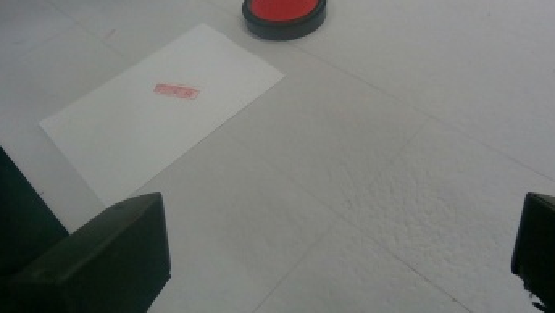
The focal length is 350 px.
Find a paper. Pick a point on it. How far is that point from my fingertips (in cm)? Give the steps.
Where the fingertips would meet: pixel (335, 203), depth: about 11.2 cm
Paper: pixel (131, 126), depth: about 24.2 cm
Forward = object depth - fingertip depth = 24.2 - 11.2 = 13.0 cm
Right of the fingertips: about -13.1 cm
Down from the fingertips: about -4.6 cm
Total distance = sqrt(forward^2 + right^2 + down^2) = sqrt(13.0^2 + (-13.1)^2 + (-4.6)^2) = 19.0 cm
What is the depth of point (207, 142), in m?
0.23
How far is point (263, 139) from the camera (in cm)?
22.6
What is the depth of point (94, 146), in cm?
23.5
